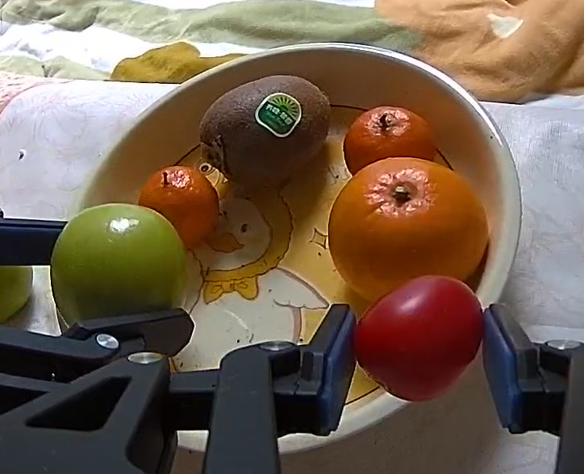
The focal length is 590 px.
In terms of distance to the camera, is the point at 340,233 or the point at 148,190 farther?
the point at 148,190

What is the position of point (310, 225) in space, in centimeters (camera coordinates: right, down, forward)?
(0.8, -0.5, 26.6)

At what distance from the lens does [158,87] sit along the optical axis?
1.282 feet

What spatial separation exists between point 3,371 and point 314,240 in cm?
14.9

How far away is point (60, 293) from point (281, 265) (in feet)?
0.312

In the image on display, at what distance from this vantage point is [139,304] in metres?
0.211

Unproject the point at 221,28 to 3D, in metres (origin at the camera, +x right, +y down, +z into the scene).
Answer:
(-0.090, -0.245, 0.688)

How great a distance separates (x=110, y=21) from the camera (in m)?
0.800

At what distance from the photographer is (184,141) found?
1.006ft

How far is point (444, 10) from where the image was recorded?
22.85 inches

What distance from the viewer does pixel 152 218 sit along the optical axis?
0.729 feet

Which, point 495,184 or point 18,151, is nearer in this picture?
point 495,184

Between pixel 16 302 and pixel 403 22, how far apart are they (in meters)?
0.465

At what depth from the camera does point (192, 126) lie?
0.306 metres

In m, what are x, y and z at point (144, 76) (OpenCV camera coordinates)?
(-0.181, -0.185, 0.688)

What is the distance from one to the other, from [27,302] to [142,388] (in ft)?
0.778

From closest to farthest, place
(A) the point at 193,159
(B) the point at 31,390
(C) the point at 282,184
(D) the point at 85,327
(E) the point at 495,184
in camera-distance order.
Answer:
1. (B) the point at 31,390
2. (D) the point at 85,327
3. (E) the point at 495,184
4. (C) the point at 282,184
5. (A) the point at 193,159

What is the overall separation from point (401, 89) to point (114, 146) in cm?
14.3

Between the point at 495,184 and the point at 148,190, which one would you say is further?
the point at 148,190

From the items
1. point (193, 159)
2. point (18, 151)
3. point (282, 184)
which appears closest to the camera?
point (282, 184)

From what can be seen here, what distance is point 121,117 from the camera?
0.359m

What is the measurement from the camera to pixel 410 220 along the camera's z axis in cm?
20.0

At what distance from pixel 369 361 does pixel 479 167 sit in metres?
0.125
